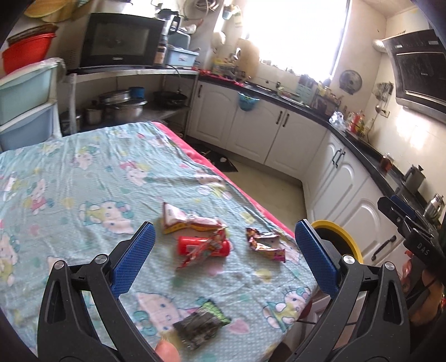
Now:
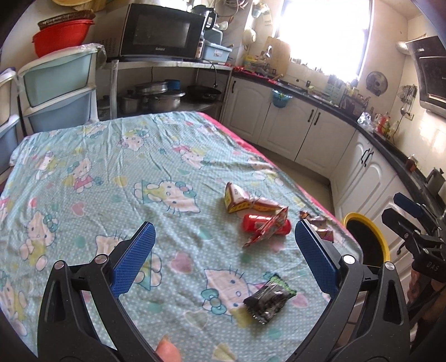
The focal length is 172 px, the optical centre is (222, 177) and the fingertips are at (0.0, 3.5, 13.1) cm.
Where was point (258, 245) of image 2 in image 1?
[193, 269]
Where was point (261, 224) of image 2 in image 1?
[194, 247]
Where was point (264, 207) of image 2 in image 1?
[202, 227]
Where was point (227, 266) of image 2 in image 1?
[158, 290]
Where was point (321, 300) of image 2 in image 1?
[266, 326]
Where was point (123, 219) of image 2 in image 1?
[68, 240]
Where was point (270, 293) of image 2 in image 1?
[199, 320]
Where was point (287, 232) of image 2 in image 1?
[226, 254]
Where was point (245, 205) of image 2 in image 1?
[181, 225]
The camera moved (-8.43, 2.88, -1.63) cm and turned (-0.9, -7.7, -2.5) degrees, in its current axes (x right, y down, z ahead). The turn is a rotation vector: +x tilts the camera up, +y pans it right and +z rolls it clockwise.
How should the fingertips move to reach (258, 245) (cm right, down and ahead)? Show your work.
In image 1: (193, 269)
Lens distortion: too large to triangulate
Depth ≈ 27.9 cm
Right of the camera ≈ 6.2 cm
Down from the camera ≈ 12.0 cm
From the fingertips = (right, down, depth) − fingertips = (6.2, 12.0, 27.9) − (0.0, 3.5, 13.1) = (6.2, 8.5, 14.8) cm
Between the fingers? no
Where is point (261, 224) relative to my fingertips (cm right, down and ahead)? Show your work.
In image 1: (194, 247)
Lens distortion: too large to triangulate
Depth ≈ 28.9 cm
Right of the camera ≈ 6.9 cm
Down from the camera ≈ 8.3 cm
From the fingertips = (right, down, depth) − fingertips = (6.9, 8.3, 28.9) − (0.0, 3.5, 13.1) = (6.9, 4.8, 15.8) cm
Between the fingers? no
